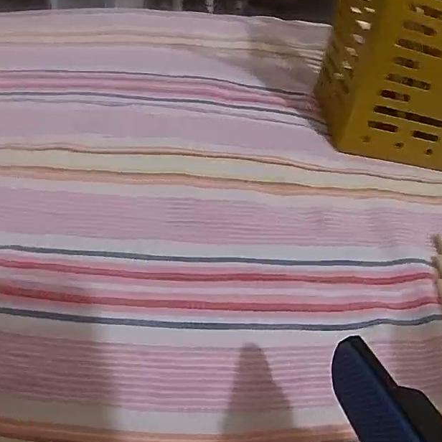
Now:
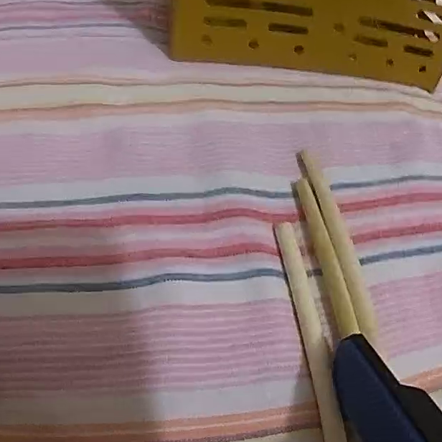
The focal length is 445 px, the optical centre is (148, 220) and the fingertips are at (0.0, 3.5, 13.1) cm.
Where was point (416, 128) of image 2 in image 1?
out of view
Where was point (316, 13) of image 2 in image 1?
out of view
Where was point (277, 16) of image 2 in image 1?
[420, 126]
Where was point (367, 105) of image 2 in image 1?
out of view
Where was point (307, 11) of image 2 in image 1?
[441, 123]
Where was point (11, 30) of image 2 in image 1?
[197, 103]
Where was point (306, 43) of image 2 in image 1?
[435, 148]
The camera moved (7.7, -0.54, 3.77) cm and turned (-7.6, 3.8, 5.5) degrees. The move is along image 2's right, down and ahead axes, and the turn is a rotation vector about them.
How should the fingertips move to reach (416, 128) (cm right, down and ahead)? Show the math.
Same point in image 1: out of view, so can't triangulate
Estimated depth ~ 17.1 cm
Right of the camera ~ 12.1 cm
Down from the camera ~ -4.1 cm
Offset = (right, down, depth) - fingertips = (12.1, -4.1, 17.1) - (0.0, 3.5, 13.1) = (12.1, -7.6, 4.0) cm
Between the fingers? no
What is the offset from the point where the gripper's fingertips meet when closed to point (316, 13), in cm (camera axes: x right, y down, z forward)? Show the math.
Same point in image 1: out of view, so can't triangulate
Estimated depth ~ 17.5 cm
Right of the camera ~ 7.6 cm
Down from the camera ~ -9.3 cm
Offset = (right, down, depth) - fingertips = (7.6, -9.3, 17.5) - (0.0, 3.5, 13.1) = (7.6, -12.8, 4.4) cm
Between the fingers? no
